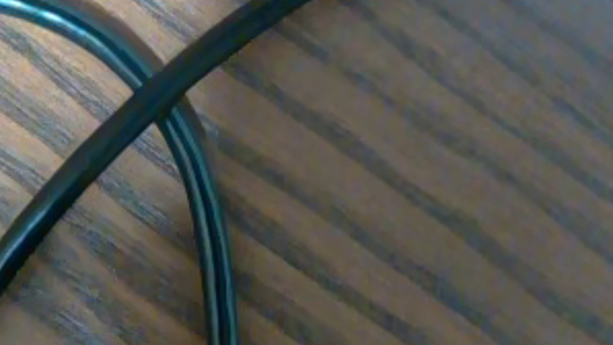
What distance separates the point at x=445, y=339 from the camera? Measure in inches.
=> I'd estimate 4.2 inches.
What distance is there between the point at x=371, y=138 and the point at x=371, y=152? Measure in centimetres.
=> 0.2 centimetres or so.
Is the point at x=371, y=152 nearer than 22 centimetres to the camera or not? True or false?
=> true
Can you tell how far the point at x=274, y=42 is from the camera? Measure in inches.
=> The camera is 4.2 inches from the point at x=274, y=42.
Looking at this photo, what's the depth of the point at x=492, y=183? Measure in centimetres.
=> Estimated at 11.1 centimetres.
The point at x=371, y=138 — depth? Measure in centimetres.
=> The point at x=371, y=138 sits about 10.8 centimetres away.
